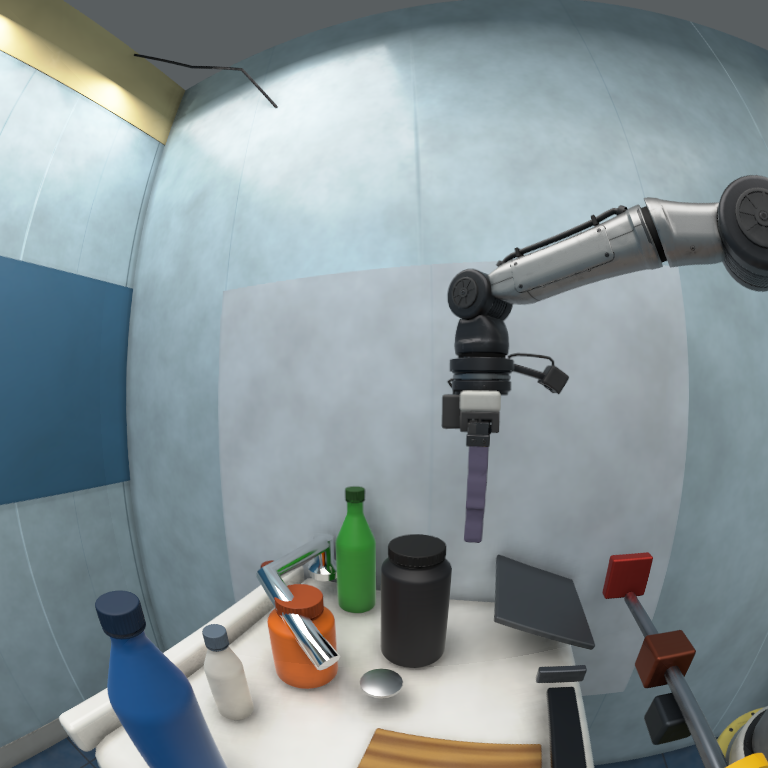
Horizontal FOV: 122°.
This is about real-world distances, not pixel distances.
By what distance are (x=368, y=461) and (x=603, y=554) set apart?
447 mm

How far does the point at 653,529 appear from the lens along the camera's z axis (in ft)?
1.52

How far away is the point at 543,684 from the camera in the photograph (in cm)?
31.6

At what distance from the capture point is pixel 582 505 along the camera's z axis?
1.657 ft

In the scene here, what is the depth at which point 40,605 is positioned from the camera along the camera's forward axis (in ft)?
1.97

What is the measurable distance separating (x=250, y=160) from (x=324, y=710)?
129.7 cm

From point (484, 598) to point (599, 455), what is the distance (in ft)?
1.04

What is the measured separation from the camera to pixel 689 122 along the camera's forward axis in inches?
21.48

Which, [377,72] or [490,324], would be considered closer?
[490,324]

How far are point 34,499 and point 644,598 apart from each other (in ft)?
5.03

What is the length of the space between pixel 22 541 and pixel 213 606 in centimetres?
66.2

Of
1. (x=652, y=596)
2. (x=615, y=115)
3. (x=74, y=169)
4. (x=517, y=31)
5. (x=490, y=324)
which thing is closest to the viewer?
(x=490, y=324)

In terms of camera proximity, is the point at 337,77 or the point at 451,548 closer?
the point at 451,548

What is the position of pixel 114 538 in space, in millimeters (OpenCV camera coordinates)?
(-959, 550, 954)

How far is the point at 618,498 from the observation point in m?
0.49

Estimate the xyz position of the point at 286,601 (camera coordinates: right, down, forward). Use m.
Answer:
(-0.113, 0.251, 0.356)

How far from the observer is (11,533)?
22.65 inches

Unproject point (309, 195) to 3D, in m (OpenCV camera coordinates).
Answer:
(-0.198, -0.500, 0.857)

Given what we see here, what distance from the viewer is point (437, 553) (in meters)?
0.40

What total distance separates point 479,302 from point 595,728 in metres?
1.23

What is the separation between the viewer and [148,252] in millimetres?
1055

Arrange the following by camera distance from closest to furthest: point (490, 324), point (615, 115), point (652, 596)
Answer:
point (490, 324)
point (652, 596)
point (615, 115)

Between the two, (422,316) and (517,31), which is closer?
(422,316)
